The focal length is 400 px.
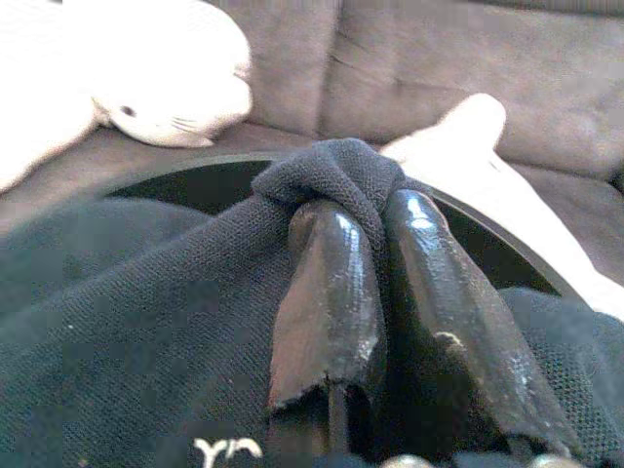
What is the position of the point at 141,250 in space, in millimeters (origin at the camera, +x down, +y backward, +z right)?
(5, -113, -49)

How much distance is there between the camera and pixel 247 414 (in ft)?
0.248

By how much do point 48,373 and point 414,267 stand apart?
0.079 meters

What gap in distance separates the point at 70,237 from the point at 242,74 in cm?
66.4

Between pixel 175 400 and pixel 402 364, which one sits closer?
pixel 402 364

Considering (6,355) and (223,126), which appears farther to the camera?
(223,126)

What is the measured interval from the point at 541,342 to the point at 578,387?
1.1 centimetres

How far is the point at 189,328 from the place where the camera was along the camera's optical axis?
0.093 meters

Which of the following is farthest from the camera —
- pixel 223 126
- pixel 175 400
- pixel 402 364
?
pixel 223 126

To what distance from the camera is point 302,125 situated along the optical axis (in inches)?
35.71

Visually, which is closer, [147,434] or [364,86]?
[147,434]

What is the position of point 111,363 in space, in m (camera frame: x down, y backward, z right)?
(0.029, -0.087, -0.045)

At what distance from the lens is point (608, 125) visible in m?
0.820

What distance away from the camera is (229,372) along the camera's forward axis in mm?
85

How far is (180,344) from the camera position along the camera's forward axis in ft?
0.298

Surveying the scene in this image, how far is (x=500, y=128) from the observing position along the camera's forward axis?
31.98 inches

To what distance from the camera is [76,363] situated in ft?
0.280

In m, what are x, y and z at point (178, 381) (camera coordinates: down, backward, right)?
(0.033, -0.086, -0.029)

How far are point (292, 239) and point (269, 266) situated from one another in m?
0.015

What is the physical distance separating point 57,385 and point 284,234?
0.059 meters

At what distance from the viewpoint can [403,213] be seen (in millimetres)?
79

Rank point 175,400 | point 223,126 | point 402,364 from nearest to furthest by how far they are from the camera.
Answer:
point 402,364 < point 175,400 < point 223,126
